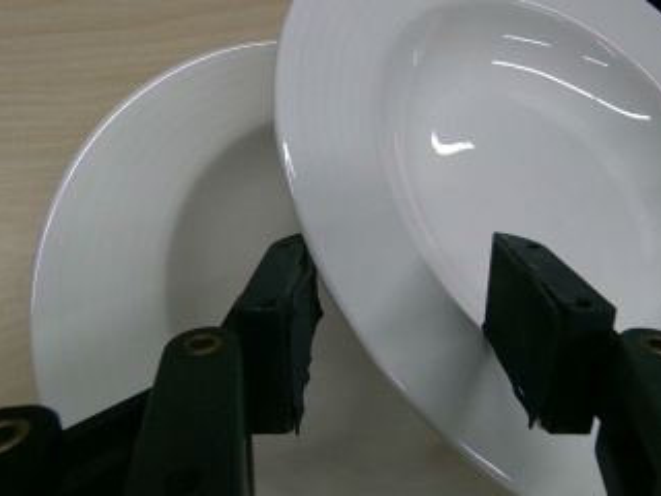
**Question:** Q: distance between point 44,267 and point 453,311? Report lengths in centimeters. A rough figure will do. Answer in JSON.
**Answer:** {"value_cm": 10}

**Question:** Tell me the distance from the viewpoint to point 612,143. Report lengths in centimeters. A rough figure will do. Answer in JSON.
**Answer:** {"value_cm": 18}

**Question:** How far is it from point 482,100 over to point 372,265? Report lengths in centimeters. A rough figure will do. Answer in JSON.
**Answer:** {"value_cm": 11}

